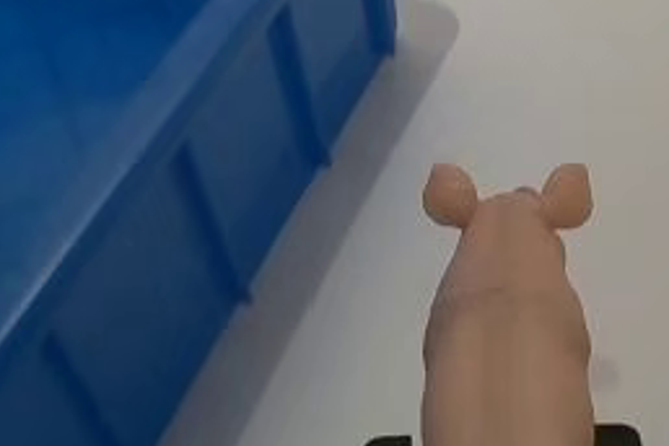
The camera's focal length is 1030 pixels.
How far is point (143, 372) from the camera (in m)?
0.202
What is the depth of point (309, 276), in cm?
24.5
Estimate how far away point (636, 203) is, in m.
0.256
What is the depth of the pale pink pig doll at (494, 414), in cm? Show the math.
Physical span ≈ 2.7 cm
Edges: (421, 414), (592, 414)
Span in pixels = 592 − 421 = 171 px
Distance = focal length × physical span ÷ span in pixels = 1030 × 2.7 ÷ 171 = 16.3 cm
